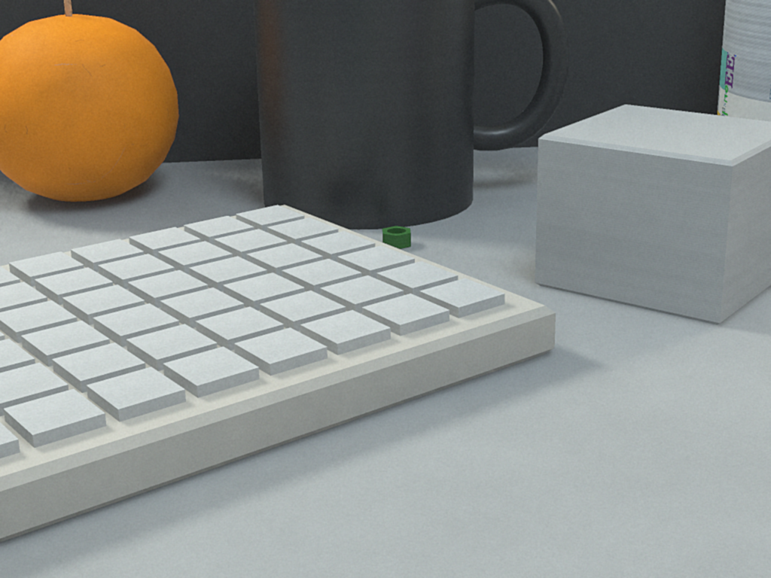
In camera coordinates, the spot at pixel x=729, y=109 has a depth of 19 in.
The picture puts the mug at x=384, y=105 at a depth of 17 in.
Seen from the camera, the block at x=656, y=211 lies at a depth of 14 in.
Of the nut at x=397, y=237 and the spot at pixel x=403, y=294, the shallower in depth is the spot at pixel x=403, y=294.
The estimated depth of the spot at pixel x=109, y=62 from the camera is 17 in.
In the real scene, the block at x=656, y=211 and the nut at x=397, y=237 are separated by 4 in, point to point.
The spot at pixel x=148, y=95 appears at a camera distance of 18 in.
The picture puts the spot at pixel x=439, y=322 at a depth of 12 in.
